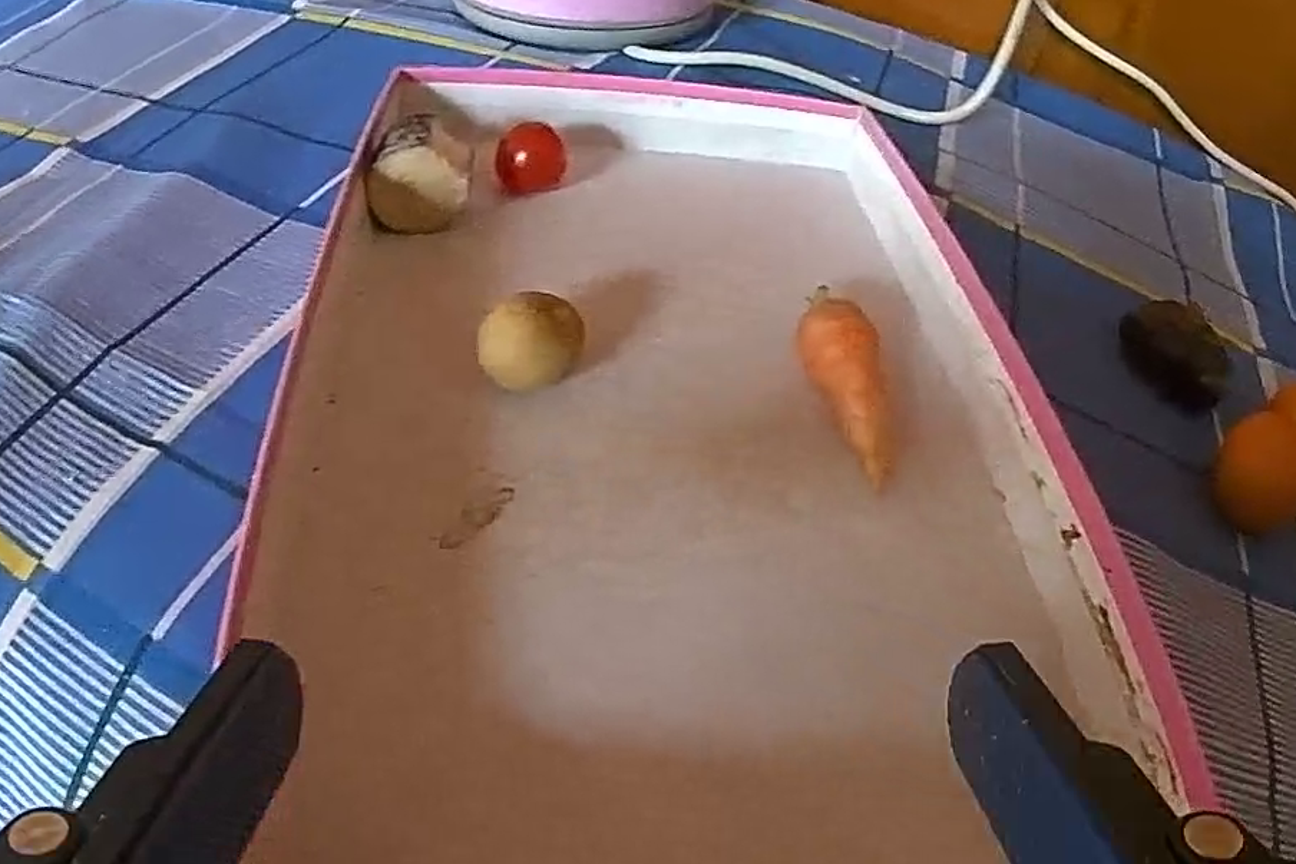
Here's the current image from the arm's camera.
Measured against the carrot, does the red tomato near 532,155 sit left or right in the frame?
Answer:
left
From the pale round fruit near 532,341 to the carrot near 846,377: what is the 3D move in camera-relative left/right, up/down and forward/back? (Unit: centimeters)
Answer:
right: 8.2; down: 0.8; forward: 1.4
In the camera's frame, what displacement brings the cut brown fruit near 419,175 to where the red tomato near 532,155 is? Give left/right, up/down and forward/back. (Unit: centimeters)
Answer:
right: 3.2; up: 1.4; forward: 2.9
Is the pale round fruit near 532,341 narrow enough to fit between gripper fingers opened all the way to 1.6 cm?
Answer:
no
